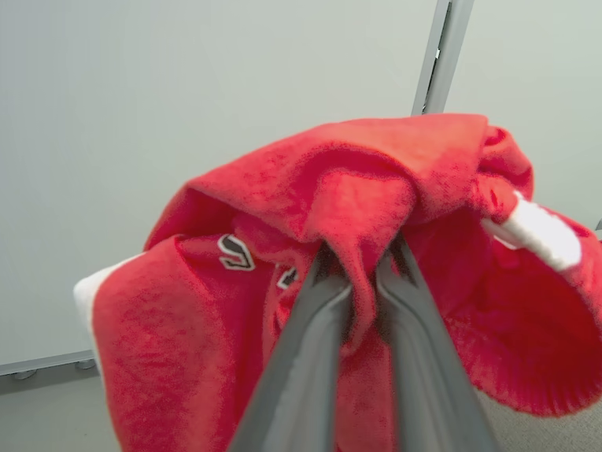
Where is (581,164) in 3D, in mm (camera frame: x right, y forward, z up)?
(855, 1062, 188)

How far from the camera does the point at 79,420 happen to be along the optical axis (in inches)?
25.92

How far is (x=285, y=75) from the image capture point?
600 millimetres

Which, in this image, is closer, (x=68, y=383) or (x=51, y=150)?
(x=51, y=150)

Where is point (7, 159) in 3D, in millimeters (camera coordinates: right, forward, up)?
(-364, 515, 84)

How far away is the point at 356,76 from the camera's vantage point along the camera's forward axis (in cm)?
65.0

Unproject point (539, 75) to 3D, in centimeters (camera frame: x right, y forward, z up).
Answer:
(56.2, 82.5, 35.5)

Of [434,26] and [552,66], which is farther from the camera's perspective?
[552,66]

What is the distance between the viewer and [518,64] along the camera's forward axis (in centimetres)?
78.4

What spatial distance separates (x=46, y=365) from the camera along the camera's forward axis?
670mm

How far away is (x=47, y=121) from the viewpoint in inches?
20.17

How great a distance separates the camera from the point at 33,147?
52.0 cm

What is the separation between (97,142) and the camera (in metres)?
0.545

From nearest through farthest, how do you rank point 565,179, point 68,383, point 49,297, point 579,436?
1. point 579,436
2. point 49,297
3. point 68,383
4. point 565,179

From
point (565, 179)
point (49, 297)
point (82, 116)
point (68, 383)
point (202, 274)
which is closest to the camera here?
point (202, 274)

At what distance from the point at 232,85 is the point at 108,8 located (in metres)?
0.175

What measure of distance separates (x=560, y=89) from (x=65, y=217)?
1.077 meters

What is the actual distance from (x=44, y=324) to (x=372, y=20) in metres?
0.705

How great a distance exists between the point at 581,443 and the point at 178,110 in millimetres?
640

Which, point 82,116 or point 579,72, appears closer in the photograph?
point 82,116

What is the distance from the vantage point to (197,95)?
567 millimetres

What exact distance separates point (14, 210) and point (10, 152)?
8.0 centimetres

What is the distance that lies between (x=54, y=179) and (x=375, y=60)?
0.520 metres
